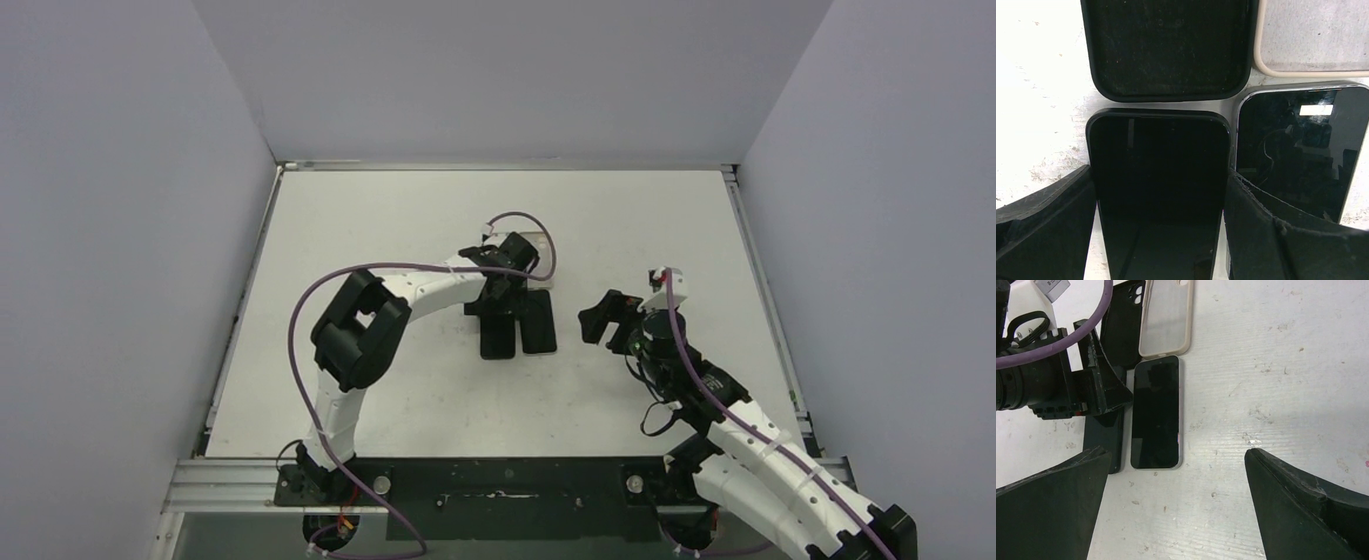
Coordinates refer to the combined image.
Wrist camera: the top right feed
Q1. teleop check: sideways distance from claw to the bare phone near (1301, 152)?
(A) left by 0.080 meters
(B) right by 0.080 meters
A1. (B) right by 0.080 meters

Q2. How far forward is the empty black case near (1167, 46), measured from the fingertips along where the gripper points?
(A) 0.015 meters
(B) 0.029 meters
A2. (B) 0.029 meters

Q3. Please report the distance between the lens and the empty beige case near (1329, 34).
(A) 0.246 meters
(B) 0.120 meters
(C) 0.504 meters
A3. (B) 0.120 meters

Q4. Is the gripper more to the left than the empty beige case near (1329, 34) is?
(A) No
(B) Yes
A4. (B) Yes

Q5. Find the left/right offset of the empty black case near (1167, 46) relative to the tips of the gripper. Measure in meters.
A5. right by 0.004 meters

